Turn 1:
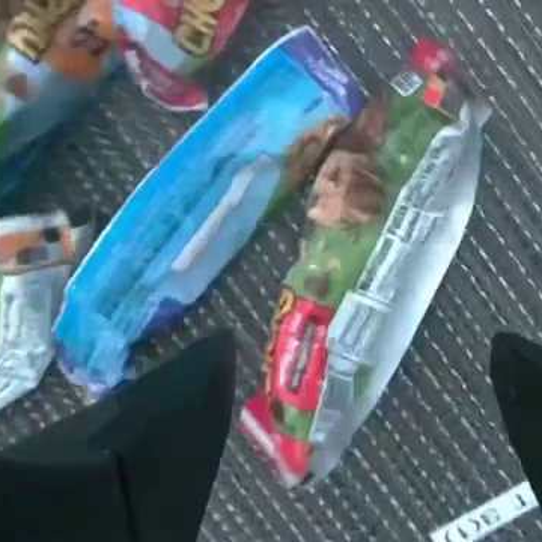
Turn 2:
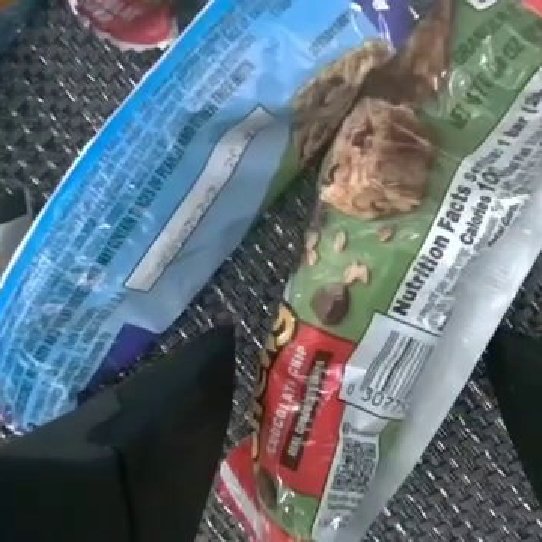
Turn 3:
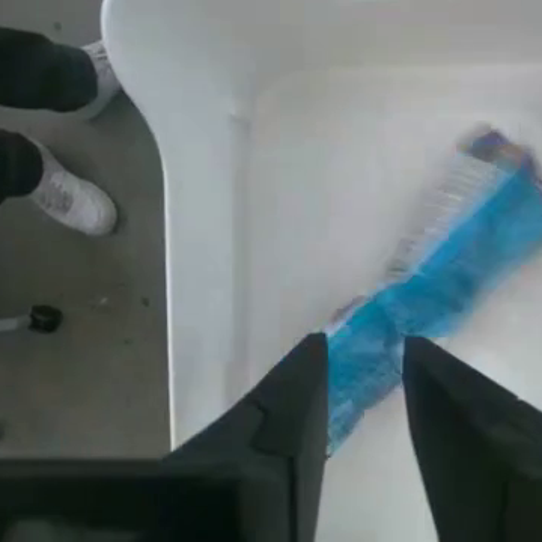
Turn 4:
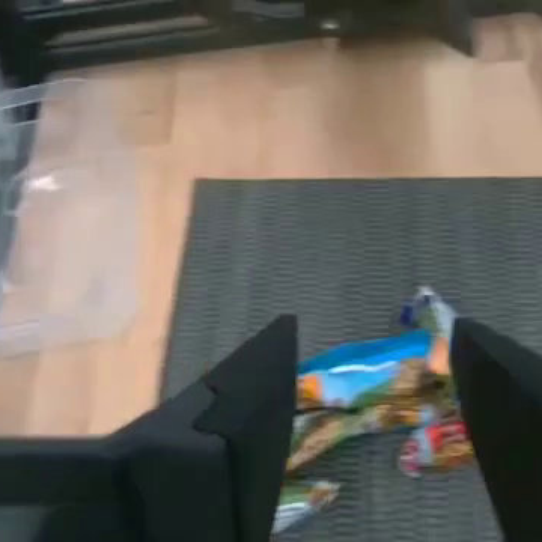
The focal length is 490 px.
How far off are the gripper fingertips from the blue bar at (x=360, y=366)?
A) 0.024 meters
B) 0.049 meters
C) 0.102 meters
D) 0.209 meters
D) 0.209 meters
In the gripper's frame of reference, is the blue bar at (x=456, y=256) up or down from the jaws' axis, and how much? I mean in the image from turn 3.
0.005 meters up
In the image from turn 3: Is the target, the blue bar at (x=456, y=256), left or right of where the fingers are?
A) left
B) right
B) right
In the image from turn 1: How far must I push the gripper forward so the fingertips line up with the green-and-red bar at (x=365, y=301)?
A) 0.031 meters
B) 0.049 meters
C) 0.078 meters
A) 0.031 meters
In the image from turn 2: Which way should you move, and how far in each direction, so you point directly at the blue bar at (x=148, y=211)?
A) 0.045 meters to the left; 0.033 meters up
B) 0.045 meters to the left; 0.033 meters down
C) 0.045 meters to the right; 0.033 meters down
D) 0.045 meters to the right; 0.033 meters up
A) 0.045 meters to the left; 0.033 meters up
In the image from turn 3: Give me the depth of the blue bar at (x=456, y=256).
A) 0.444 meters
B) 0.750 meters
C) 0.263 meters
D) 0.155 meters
D) 0.155 meters
